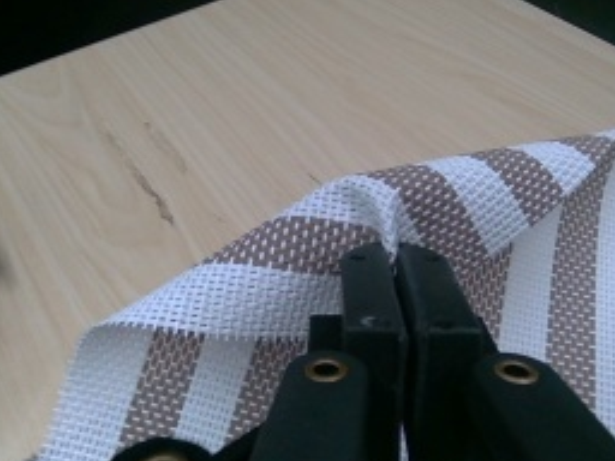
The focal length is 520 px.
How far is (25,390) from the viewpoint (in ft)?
0.764

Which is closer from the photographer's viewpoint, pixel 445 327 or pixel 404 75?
pixel 445 327

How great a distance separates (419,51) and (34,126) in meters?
0.272

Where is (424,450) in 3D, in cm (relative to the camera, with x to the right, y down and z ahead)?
(1.7, 3.2, 7.4)

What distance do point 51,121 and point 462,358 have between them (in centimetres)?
35.4

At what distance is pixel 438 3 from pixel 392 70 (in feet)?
0.349

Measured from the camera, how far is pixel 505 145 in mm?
317

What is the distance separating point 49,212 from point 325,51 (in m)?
0.221

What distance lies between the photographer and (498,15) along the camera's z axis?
0.417 m

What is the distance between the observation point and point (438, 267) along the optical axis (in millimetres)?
92

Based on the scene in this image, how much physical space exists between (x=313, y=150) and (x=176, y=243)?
0.101 metres

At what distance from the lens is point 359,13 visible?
42.9cm

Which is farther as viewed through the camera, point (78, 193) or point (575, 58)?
point (575, 58)

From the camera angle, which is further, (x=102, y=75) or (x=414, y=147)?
(x=102, y=75)

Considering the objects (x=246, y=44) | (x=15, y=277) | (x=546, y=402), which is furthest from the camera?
(x=246, y=44)

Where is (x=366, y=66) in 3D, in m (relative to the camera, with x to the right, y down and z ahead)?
(0.043, -0.119, 0.379)

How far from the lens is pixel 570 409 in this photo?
0.059 meters

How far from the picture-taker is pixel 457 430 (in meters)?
0.073

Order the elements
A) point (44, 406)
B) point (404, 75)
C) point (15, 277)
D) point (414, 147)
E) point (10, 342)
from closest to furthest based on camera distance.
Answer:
point (44, 406) → point (10, 342) → point (15, 277) → point (414, 147) → point (404, 75)

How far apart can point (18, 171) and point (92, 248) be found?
3.43 inches

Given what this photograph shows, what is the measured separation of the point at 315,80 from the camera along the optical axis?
37.1 cm

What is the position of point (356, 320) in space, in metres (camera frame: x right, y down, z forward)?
(0.007, 0.013, 0.076)

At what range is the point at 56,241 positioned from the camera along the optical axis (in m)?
0.288
